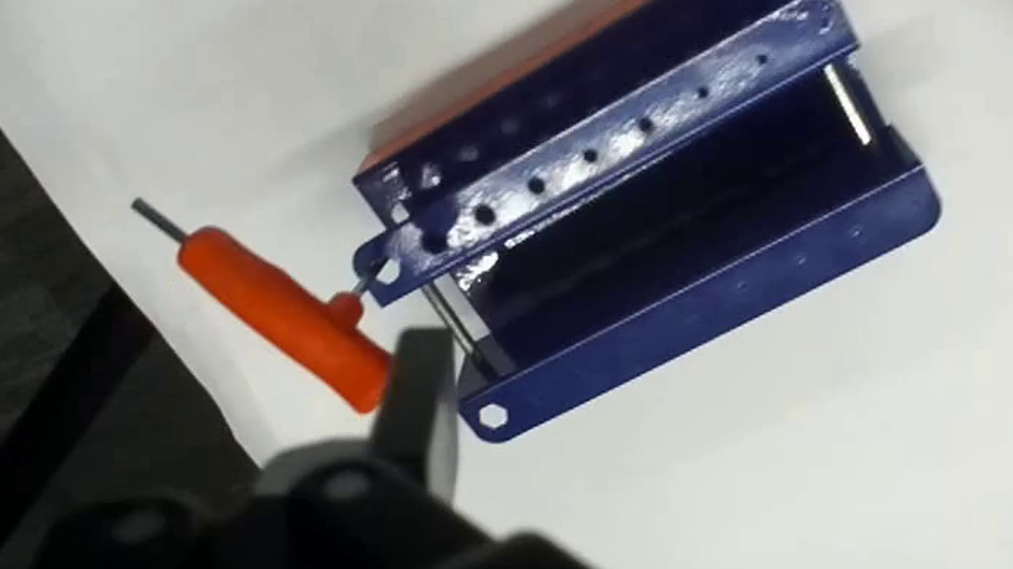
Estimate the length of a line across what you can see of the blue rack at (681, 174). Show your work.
Physical size ≈ 12.2 cm
Edge pixels: (549, 58), (716, 336)
Size in pixels = √((716 - 549)² + (336 - 58)²) = 324 px
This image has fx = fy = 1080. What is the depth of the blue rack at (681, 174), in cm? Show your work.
Distance = focal length · physical size / size in pixels = 1080 · 12.2 / 324 = 40.7 cm
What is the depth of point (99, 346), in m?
1.266
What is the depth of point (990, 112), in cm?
42.7
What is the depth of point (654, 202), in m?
0.428
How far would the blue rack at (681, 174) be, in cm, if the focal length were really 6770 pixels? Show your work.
Distance = focal length · physical size / size in pixels = 6770 · 12.2 / 324 = 254.9 cm
